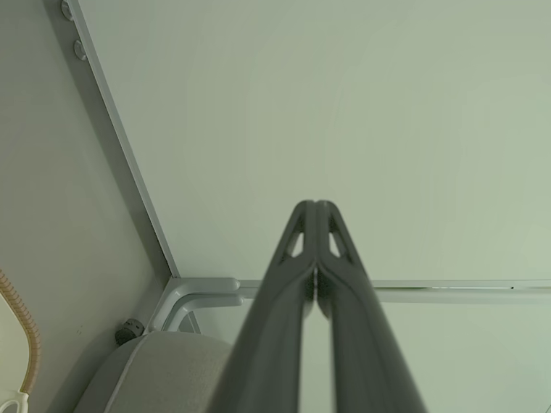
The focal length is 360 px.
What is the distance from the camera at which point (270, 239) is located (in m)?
0.844

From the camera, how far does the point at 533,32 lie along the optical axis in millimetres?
491

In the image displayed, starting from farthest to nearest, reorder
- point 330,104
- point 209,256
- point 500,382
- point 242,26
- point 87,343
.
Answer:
1. point 500,382
2. point 209,256
3. point 87,343
4. point 330,104
5. point 242,26

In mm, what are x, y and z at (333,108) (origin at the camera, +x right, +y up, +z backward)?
(106, 180, -630)

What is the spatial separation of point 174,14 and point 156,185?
1.179 feet

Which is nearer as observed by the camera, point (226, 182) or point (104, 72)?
point (104, 72)

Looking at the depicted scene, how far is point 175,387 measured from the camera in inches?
25.12

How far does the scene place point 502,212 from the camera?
703 millimetres

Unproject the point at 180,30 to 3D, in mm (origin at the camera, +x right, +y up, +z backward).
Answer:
(-158, 295, -589)

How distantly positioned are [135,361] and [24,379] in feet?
0.918

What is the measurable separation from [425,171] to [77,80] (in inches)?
27.72

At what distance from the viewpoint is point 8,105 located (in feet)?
1.829

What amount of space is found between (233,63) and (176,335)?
21.46 inches

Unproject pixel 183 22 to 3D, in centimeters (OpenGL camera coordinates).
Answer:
(-15.0, 30.5, -58.1)

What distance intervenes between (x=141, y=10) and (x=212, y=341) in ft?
2.040

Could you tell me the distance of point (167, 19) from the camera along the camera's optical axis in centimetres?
58.2

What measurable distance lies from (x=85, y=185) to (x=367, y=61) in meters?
0.591

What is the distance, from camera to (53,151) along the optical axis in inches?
25.57

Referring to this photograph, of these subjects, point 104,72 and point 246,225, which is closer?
point 104,72

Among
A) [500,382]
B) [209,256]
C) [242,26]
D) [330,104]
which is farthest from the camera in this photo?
[500,382]

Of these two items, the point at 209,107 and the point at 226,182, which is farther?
the point at 226,182

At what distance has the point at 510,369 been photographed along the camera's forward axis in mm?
980

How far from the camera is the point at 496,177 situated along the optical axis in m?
0.654
